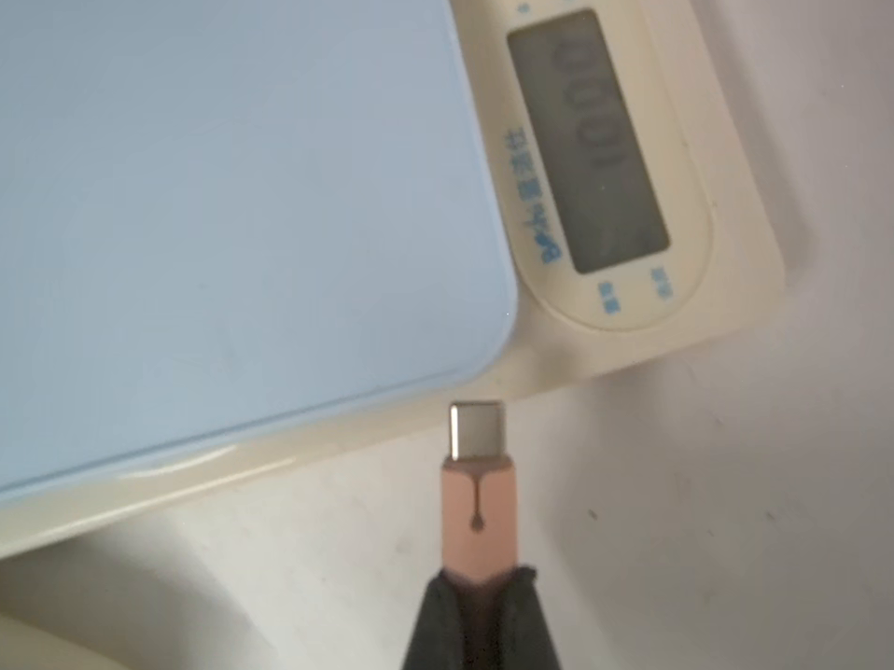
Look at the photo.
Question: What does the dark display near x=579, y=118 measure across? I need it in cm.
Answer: 2.1

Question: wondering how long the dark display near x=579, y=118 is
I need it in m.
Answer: 0.054

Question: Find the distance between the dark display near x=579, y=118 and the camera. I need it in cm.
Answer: 13.9

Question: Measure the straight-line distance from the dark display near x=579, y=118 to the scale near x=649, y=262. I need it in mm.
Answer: 33

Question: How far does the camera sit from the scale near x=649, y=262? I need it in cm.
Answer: 13.3

